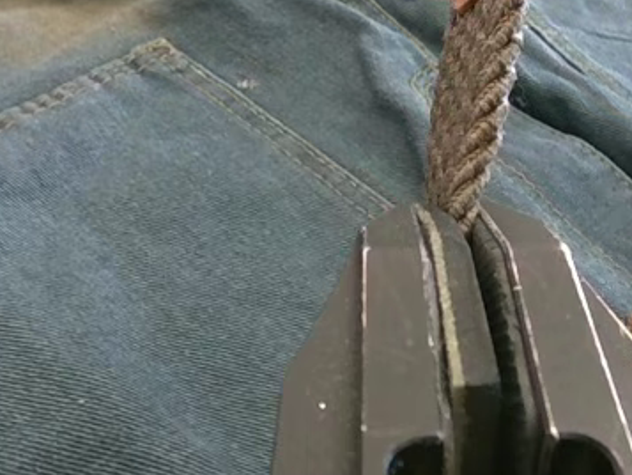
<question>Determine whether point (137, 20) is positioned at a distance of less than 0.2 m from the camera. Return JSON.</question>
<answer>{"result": false}</answer>
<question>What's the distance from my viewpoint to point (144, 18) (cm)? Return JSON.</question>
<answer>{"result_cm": 26.5}</answer>
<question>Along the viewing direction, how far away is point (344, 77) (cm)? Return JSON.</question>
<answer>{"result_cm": 25.0}</answer>
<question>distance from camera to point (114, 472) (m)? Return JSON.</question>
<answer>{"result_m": 0.139}</answer>
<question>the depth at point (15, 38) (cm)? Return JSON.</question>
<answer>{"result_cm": 25.1}</answer>
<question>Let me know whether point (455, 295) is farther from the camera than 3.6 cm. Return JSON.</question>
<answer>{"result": true}</answer>
